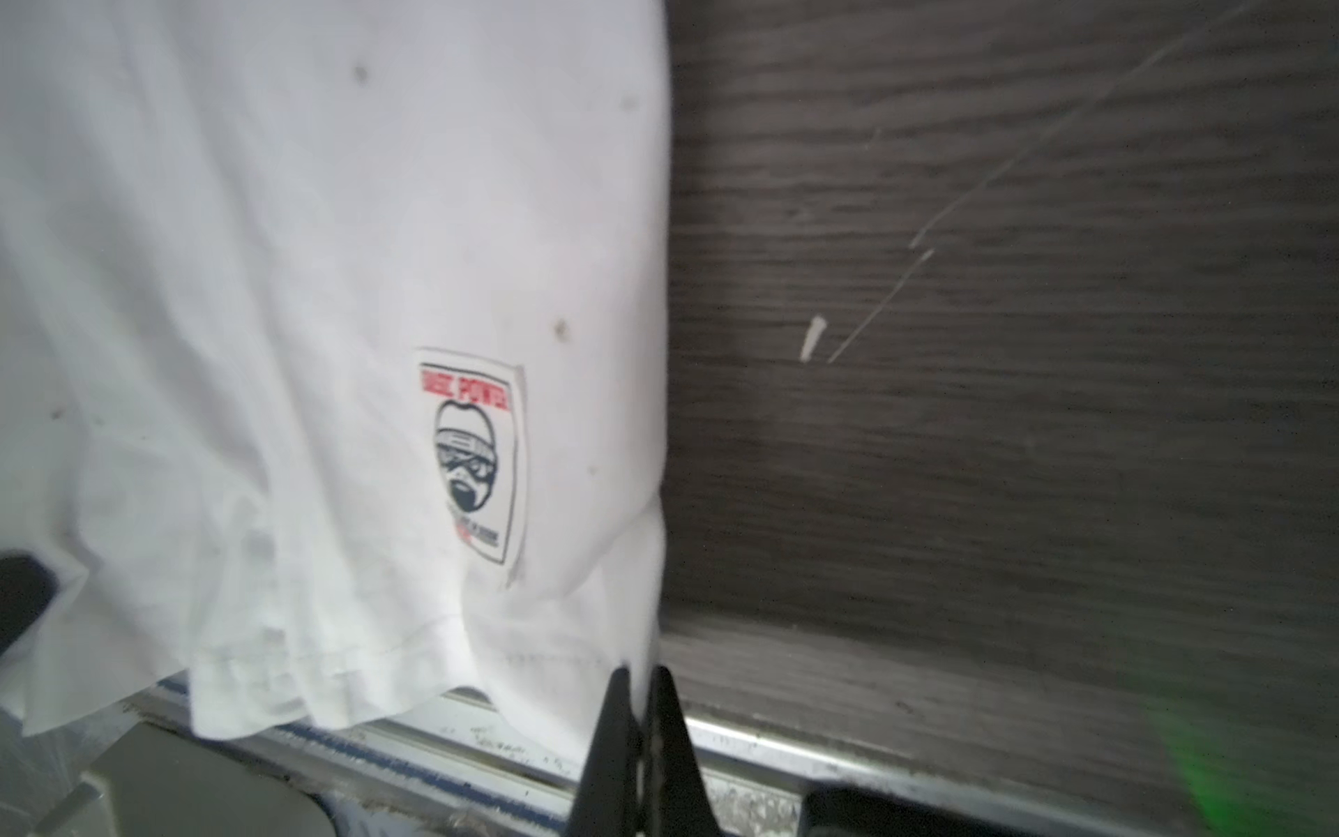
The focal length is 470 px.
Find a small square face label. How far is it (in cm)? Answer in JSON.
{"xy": [471, 388], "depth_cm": 9.7}
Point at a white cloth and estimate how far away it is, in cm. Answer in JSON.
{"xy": [304, 190], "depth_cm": 9.3}
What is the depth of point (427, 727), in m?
0.17
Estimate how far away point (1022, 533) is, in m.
0.09
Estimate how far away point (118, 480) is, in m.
0.16
